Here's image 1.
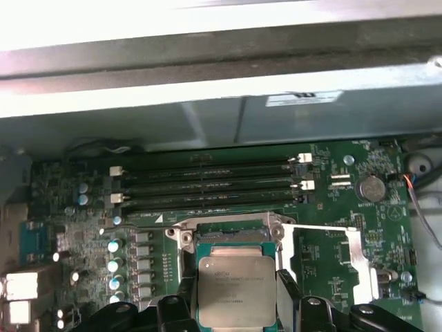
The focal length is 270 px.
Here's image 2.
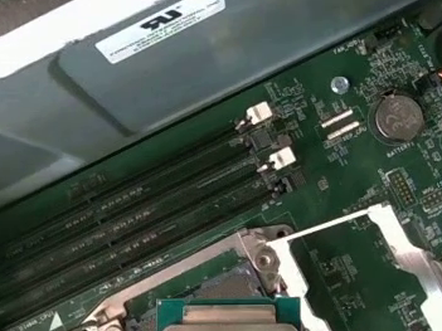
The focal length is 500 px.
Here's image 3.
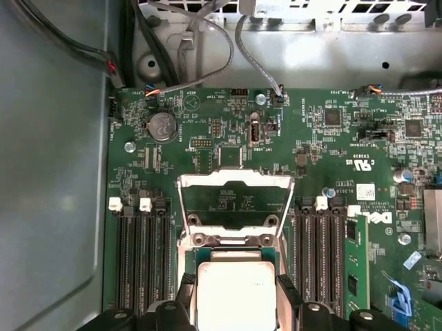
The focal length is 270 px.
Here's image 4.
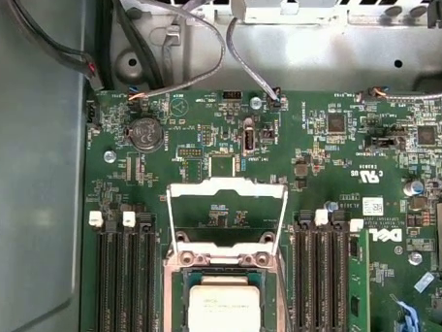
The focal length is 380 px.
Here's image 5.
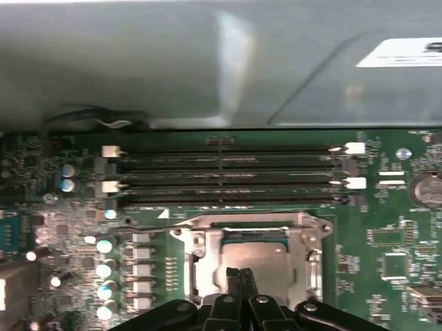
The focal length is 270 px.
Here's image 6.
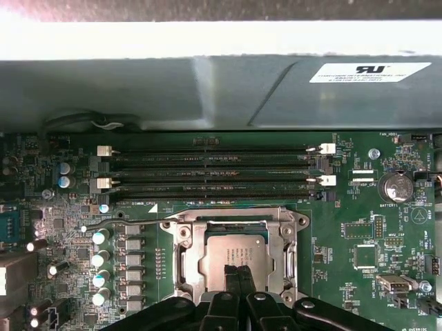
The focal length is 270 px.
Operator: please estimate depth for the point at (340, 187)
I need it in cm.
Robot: Approx. 19.2 centimeters.
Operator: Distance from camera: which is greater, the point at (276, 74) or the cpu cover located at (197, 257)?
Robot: The cpu cover located at (197, 257).
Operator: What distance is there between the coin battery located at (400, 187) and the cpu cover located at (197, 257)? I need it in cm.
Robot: Approx. 14.7 centimeters.
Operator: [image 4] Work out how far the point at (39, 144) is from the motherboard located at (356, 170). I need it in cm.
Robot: Approx. 18.7 centimeters.
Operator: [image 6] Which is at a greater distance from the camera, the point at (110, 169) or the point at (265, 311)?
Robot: The point at (110, 169).
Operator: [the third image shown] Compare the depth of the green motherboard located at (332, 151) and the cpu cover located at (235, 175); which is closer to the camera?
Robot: The cpu cover.
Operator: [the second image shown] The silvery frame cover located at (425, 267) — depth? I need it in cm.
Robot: Approx. 15.8 centimeters.
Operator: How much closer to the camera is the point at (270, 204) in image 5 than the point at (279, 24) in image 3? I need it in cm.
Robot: 4.6 centimeters.
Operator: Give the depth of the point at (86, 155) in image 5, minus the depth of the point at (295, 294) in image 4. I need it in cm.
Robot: -5.9 centimeters.
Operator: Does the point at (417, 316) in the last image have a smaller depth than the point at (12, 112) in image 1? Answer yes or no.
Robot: No.
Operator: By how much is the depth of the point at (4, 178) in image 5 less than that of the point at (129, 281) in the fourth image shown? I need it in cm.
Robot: 6.3 centimeters.
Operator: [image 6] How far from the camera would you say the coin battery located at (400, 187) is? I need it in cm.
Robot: Approx. 18.6 centimeters.
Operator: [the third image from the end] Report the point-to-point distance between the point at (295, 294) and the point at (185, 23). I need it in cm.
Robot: Approx. 19.8 centimeters.
